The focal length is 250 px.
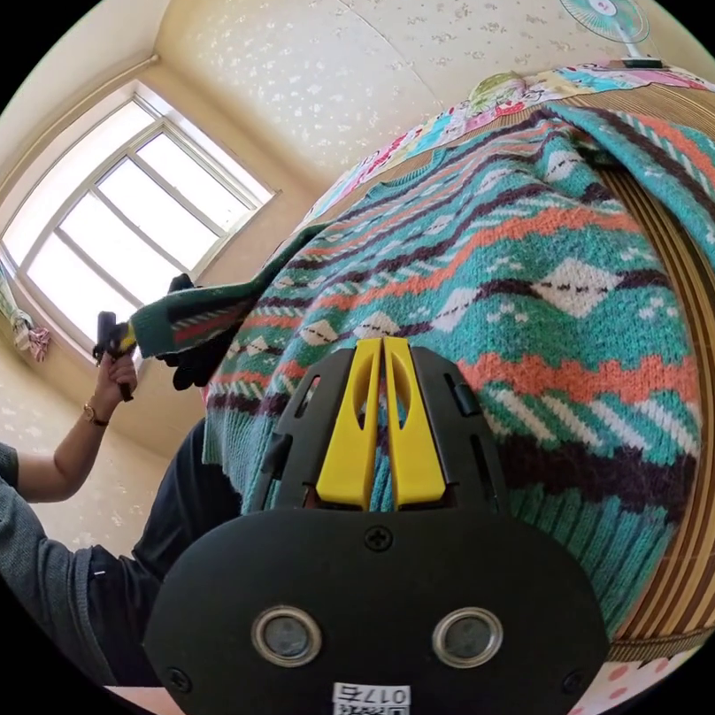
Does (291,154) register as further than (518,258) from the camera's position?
Yes

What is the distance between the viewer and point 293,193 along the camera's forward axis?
1641 mm

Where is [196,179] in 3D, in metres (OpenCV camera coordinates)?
(-1.300, -1.357, 1.384)

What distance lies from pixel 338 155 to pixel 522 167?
1705mm

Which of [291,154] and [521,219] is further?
[291,154]

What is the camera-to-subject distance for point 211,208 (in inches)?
59.20

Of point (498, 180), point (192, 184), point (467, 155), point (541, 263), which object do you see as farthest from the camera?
point (192, 184)

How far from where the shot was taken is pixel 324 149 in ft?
4.311

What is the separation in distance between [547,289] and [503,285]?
0.074 feet

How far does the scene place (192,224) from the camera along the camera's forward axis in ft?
4.713

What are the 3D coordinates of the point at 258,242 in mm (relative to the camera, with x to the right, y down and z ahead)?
(-714, -801, 1565)

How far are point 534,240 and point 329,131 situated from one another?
1.763 m

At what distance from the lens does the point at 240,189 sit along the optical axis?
1.570 meters

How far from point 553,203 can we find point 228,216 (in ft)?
6.965

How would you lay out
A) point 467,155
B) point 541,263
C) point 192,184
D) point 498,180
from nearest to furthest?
1. point 541,263
2. point 498,180
3. point 467,155
4. point 192,184

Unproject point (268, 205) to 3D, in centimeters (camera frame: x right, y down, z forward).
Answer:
(-68.2, -111.1, 156.2)

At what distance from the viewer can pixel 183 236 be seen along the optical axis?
4.634 feet

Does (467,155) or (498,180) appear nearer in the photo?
(498,180)

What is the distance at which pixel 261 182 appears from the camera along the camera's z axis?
1.502 m

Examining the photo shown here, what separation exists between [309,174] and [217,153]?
30.69 inches

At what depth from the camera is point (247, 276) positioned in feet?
5.071

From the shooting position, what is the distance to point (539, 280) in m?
0.098
